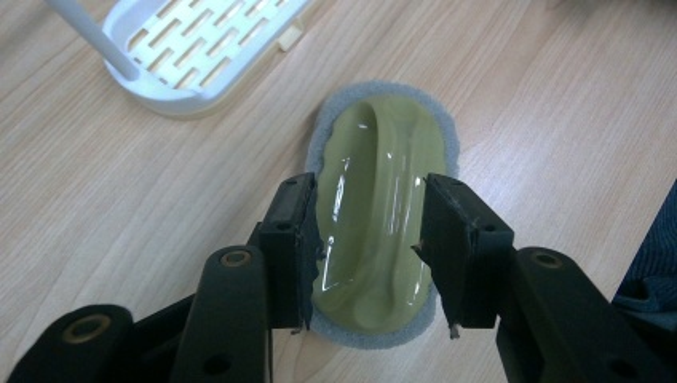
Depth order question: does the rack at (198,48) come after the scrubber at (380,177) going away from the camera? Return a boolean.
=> True
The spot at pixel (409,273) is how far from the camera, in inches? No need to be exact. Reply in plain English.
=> The camera sees the spot at pixel (409,273) at a depth of 6 inches.
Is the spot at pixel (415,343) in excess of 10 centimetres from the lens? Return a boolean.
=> True
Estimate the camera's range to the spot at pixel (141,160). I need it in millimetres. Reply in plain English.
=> In camera coordinates, the spot at pixel (141,160) has a depth of 189 millimetres.
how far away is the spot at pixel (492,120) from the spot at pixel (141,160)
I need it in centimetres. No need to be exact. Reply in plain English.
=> Measured in 3D, the distance from the spot at pixel (141,160) to the spot at pixel (492,120) is 20 centimetres.
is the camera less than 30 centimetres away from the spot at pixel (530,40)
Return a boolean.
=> True
